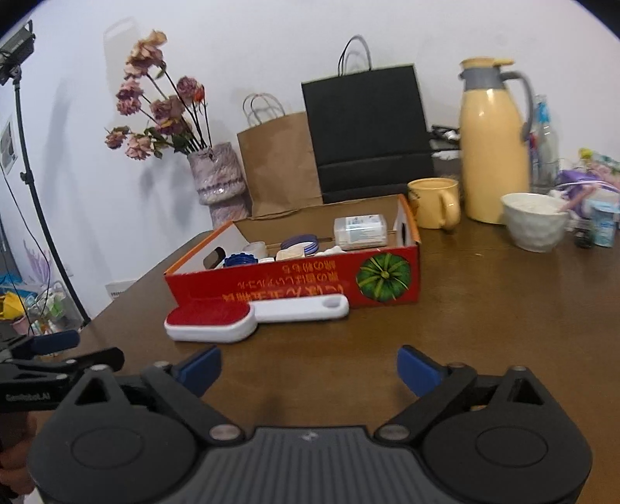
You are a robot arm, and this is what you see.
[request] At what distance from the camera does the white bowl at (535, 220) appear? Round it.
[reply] The depth is 0.30 m.
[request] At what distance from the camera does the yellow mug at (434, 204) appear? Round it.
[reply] The depth is 0.45 m.
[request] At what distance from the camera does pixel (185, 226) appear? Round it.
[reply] The depth is 0.90 m.
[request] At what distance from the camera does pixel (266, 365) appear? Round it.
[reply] The depth is 0.27 m.
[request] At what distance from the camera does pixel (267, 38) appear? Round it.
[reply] The depth is 0.55 m.
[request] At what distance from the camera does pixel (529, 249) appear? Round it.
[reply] The depth is 0.33 m.
